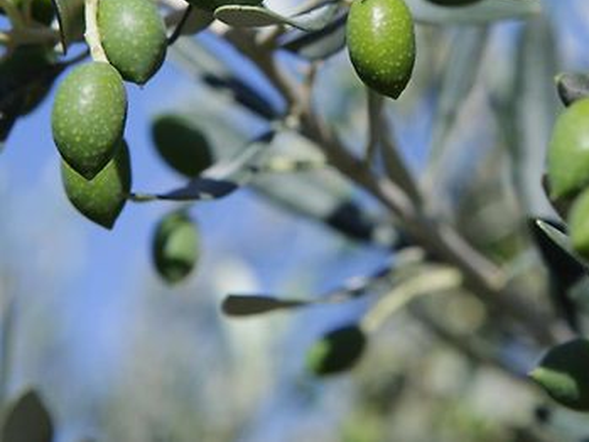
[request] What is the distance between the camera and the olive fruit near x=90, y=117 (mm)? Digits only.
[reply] 332
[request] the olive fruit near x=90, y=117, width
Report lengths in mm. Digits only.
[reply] 12
